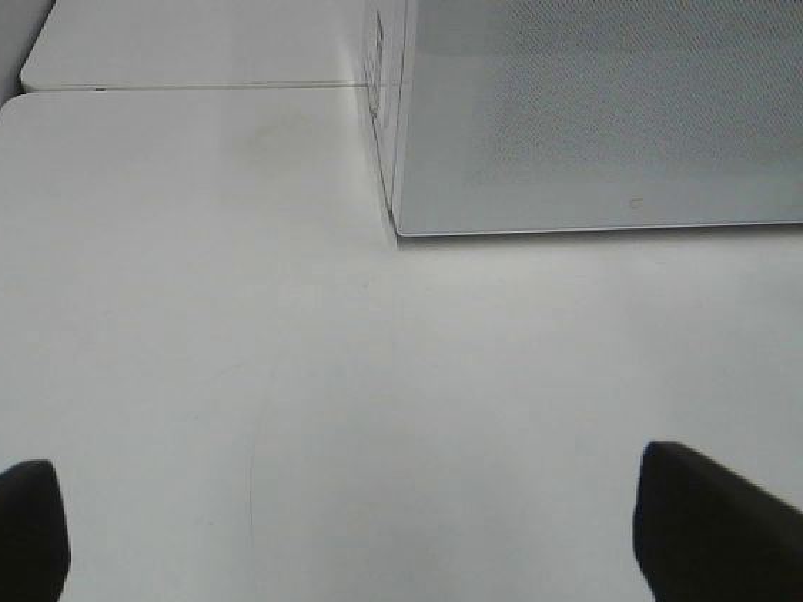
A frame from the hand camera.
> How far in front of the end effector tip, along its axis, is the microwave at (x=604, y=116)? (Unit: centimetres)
38.5 centimetres
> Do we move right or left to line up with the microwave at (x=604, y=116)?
Right
